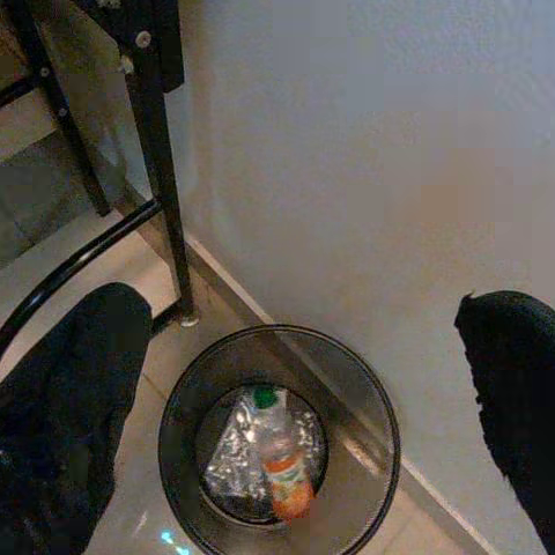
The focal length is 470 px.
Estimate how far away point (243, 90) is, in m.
0.383
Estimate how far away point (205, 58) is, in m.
0.392
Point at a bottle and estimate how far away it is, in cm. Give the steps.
Pixel: (285, 465)
Opposite edges: (266, 387), (297, 517)
Span in pixels = √((297 - 266)² + (517 - 387)²) = 134 px
Physical span ≈ 18.1 cm
Depth = focal length · physical span / span in pixels = 470 · 18.1 / 134 = 63.5 cm
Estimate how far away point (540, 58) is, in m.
0.193
